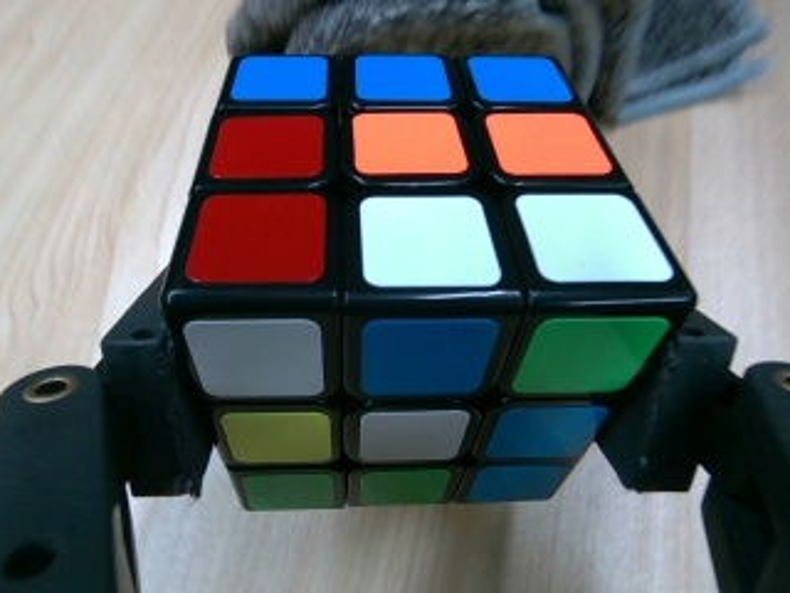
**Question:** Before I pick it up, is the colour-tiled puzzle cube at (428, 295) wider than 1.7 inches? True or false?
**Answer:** True

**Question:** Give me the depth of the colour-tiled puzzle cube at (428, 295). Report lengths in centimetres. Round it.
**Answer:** 7 centimetres

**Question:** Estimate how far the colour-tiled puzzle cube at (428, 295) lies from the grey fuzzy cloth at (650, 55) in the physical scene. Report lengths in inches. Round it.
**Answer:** 7 inches

